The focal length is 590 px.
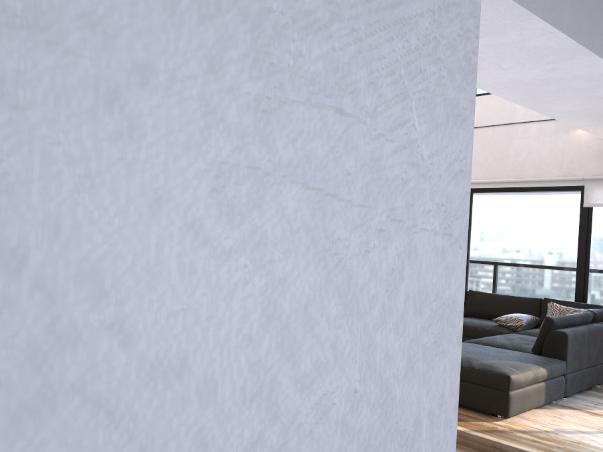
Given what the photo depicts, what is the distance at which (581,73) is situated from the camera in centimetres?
260

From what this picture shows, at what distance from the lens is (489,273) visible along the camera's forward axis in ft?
26.3

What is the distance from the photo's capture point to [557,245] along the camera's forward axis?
7400 millimetres

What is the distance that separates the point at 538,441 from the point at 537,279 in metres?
3.95

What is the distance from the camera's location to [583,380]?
5.29 metres

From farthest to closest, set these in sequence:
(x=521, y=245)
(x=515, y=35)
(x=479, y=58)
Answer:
(x=521, y=245) → (x=479, y=58) → (x=515, y=35)

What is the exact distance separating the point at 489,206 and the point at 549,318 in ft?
10.3

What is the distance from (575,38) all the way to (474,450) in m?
2.82

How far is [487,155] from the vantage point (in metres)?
8.03

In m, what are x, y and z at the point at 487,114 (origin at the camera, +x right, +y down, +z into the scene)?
(2.51, -1.50, 8.07)

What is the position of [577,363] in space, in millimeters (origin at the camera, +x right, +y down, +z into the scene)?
(2418, 1205, 5191)

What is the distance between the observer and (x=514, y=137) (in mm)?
7778

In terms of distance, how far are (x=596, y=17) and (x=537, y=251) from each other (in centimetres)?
566

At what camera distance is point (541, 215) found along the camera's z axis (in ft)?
24.8

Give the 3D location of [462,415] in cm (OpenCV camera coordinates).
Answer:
(121, 142, 442)

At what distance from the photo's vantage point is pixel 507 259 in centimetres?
784

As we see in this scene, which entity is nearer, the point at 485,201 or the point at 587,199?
the point at 587,199

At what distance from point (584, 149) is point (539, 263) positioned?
4.85 feet

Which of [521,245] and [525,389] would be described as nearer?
[525,389]

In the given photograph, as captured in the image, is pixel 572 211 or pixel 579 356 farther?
pixel 572 211

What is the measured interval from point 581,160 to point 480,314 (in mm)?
2196

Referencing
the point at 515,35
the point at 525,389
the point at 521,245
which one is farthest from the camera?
the point at 521,245

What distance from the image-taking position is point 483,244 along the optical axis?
8.10 metres
